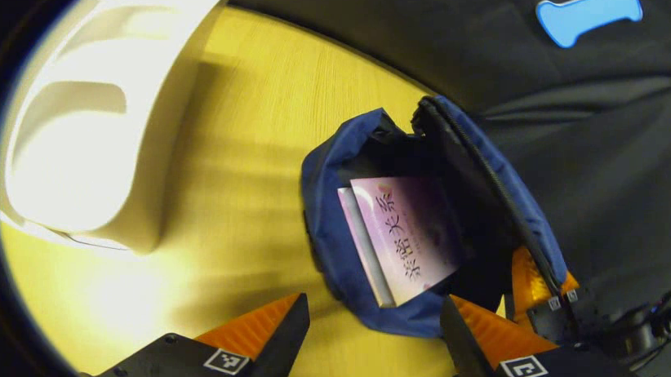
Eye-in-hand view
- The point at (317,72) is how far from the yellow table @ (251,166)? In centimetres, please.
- Approx. 21.8 centimetres.
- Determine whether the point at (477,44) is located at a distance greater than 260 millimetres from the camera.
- Yes.
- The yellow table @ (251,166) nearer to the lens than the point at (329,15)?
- Yes.
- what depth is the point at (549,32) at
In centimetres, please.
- Approx. 28.6 centimetres.
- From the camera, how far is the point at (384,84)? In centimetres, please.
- Approx. 48.4 centimetres.
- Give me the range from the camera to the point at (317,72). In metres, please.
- Approx. 0.385 metres.
